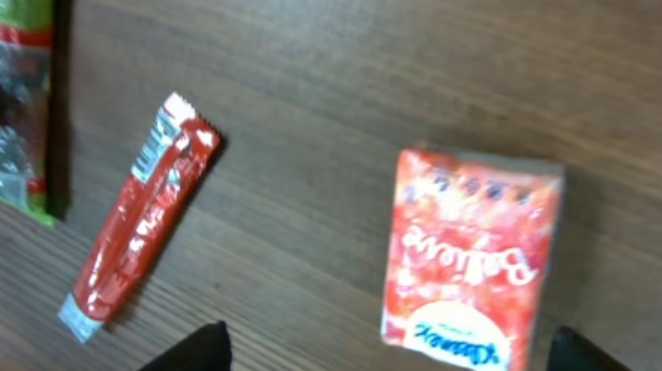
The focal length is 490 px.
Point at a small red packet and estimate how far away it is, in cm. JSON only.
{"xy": [475, 262], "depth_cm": 14.9}
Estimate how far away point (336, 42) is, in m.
0.189
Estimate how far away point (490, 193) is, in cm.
14.4
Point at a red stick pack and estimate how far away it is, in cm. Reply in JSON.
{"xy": [138, 226], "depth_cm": 23.3}
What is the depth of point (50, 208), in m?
0.264
